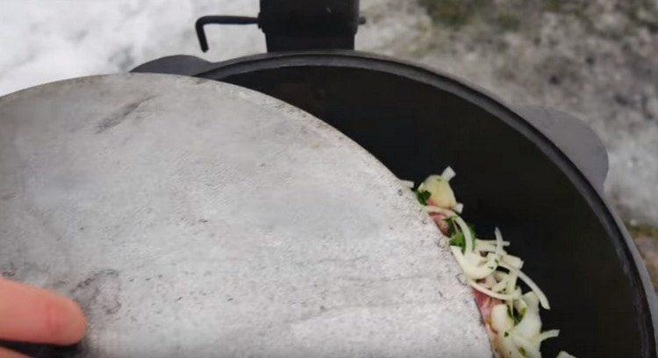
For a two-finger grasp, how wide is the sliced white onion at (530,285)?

6 millimeters

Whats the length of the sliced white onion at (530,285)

55 millimeters

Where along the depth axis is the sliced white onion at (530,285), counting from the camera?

832 millimeters

